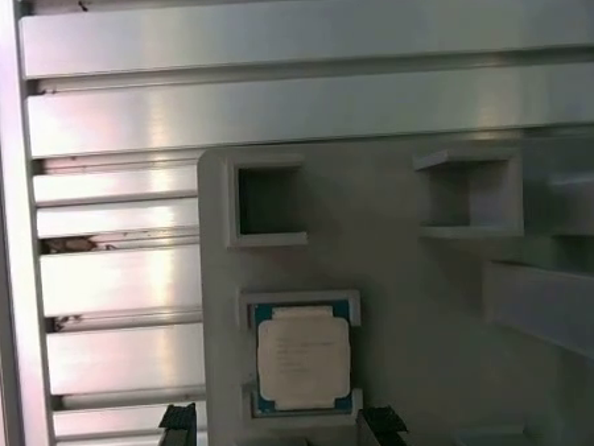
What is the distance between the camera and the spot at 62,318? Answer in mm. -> Estimated at 255mm.
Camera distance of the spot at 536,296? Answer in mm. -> 229mm or so.
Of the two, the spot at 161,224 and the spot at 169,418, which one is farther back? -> The spot at 161,224 is the more distant one.
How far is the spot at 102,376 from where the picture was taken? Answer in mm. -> I'd say 254mm.
